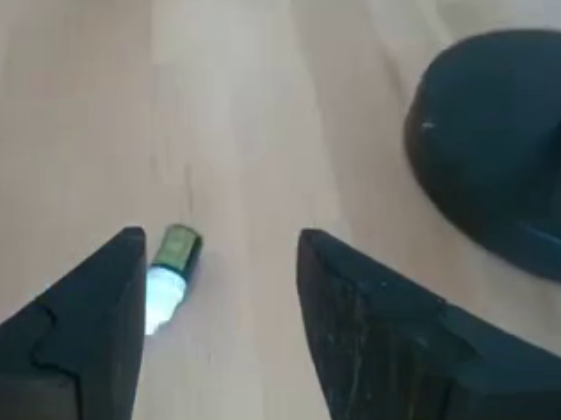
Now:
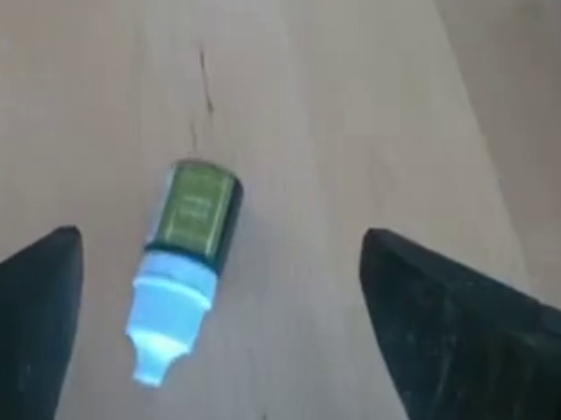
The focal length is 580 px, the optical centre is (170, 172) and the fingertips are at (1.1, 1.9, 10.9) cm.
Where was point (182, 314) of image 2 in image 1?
[167, 296]
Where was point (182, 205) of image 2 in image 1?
[169, 245]
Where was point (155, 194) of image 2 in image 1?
[158, 244]
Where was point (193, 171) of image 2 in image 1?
[176, 228]
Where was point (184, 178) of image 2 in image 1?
[171, 232]
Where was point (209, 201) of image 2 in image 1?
[183, 244]
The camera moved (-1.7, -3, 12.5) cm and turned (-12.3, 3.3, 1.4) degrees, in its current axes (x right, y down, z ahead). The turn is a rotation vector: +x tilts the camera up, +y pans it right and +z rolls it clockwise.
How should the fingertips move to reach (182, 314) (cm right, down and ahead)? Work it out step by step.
In image 1: (167, 296)
Lens distortion: small
Corrected for the turn = (167, 296) rotated by (12.3, -3.3, -1.4) degrees = (135, 170)
Disparity in y = 170 − 314 = -144 px
Pixels from centre = 170 − 172 = -2 px
Depth = (focal length × move down − pixels from centre × move ahead) ÷ disparity = (580 × (-3) − (-2) × 12.5) ÷ (-144) = (-1740 − (-25)) ÷ (-144) = -1715 ÷ (-144) = 11.9 cm
Right of the camera = (x − centre x) × depth ÷ focal length = (182 − 170) × 11.9 ÷ 580 = 0.2 cm
Down from the camera = (y − centre y) × depth ÷ focal length = (314 − 172) × 11.9 ÷ 580 = 2.9 cm
From the fingertips = (right, down, depth) − fingertips = (0.2, 2.9, 11.9) − (1.1, 1.9, 10.9) = (-0.9, 1.0, 1.0) cm
If I closed now, would that point be between the fingertips? maybe
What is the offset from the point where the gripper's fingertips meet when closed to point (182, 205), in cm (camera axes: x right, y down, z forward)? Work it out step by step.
In image 1: (169, 245)
Lens distortion: small
Corrected for the turn = (169, 245) rotated by (12.3, -3.3, -1.4) degrees = (136, 120)
Disparity in y = 120 − 205 = -85 px
Pixels from centre = 120 − 172 = -52 px
Depth = (focal length × move down − pixels from centre × move ahead) ÷ disparity = (580 × (-3) − (-52) × 12.5) ÷ (-85) = (-1740 − (-650)) ÷ (-85) = -1090 ÷ (-85) = 12.8 cm
Right of the camera = (x − centre x) × depth ÷ focal length = (182 − 170) × 12.8 ÷ 580 = 0.3 cm
Down from the camera = (y − centre y) × depth ÷ focal length = (205 − 172) × 12.8 ÷ 580 = 0.7 cm
From the fingertips = (right, down, depth) − fingertips = (0.3, 0.7, 12.8) − (1.1, 1.9, 10.9) = (-0.8, -1.2, 1.9) cm
If I closed now, would that point be between the fingertips? no
